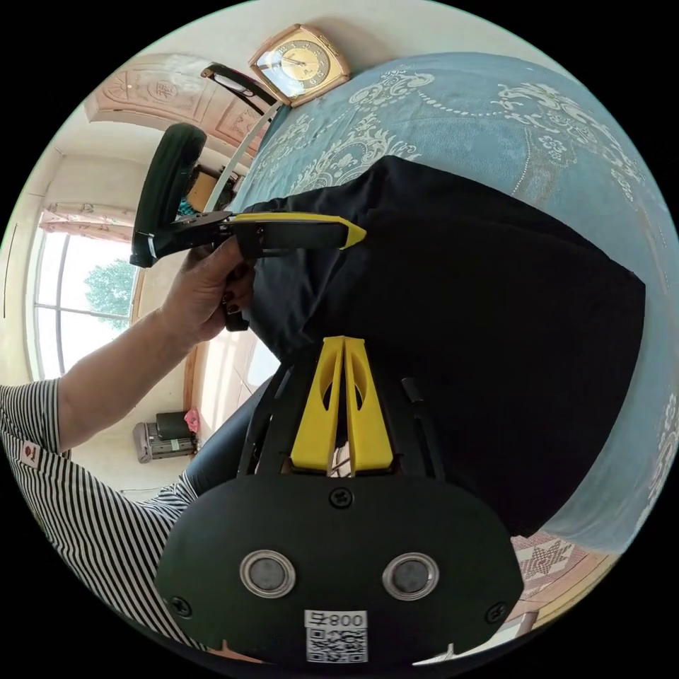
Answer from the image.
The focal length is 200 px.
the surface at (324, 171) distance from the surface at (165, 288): 221 centimetres.
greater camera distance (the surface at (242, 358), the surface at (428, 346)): The surface at (242, 358).
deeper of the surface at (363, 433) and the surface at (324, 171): The surface at (324, 171).
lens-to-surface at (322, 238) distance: 13 centimetres.
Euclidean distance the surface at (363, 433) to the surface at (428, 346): 8 centimetres.
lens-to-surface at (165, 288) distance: 150 centimetres.
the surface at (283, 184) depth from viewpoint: 28 centimetres.
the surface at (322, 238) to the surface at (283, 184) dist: 28 centimetres.
